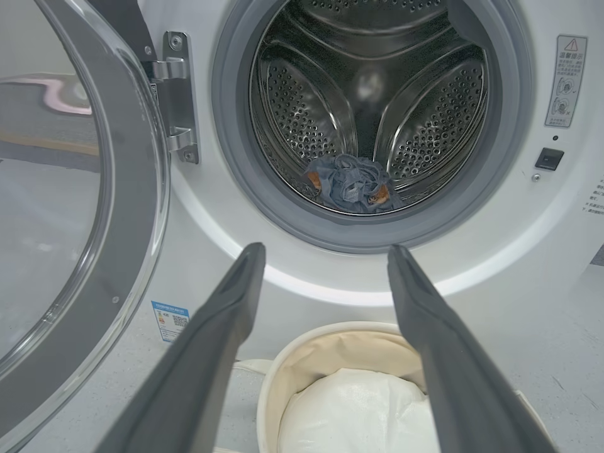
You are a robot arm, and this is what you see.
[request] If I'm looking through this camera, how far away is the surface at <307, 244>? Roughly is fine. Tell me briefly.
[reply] Roughly 44cm from the viewpoint.
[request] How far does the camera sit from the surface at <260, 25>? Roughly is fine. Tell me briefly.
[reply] 30cm or so.
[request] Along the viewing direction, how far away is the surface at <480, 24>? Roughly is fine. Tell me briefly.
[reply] 25cm from the camera.
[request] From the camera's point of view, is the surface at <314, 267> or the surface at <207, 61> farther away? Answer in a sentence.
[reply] The surface at <314, 267> is farther.
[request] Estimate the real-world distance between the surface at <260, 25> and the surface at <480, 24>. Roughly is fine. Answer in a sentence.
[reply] That's roughly 20cm.
